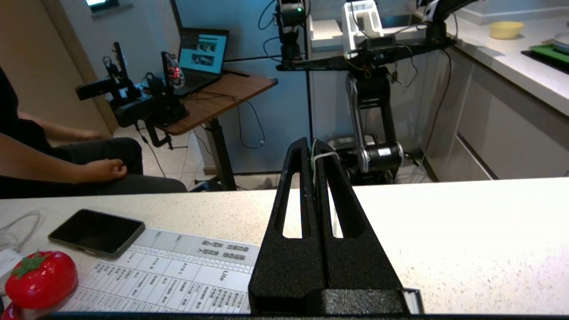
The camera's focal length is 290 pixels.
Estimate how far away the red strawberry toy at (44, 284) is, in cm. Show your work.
Real size ≈ 8.2 cm
Edges: (25, 257), (58, 303)
Size in the image = √((58 − 25)² + (303 − 257)²) = 57 px
Depth = focal length × real size / size in the image = 290 × 8.2 / 57 = 41.7 cm
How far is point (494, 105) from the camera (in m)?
1.080
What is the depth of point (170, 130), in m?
0.985
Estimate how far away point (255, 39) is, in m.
1.463
